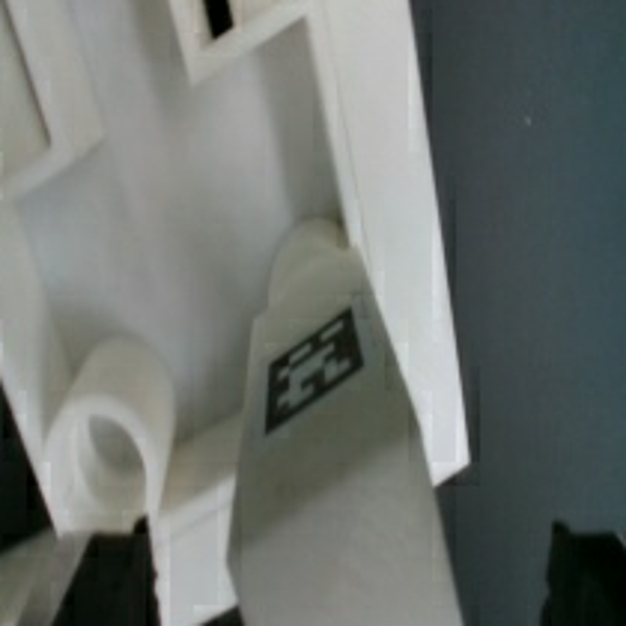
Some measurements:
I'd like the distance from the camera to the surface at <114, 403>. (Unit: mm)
143
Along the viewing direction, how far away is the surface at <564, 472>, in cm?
18.9
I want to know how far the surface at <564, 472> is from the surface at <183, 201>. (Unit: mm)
158
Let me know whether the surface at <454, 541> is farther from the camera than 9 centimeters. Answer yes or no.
yes
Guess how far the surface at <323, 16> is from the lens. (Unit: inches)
4.7
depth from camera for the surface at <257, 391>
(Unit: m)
0.104
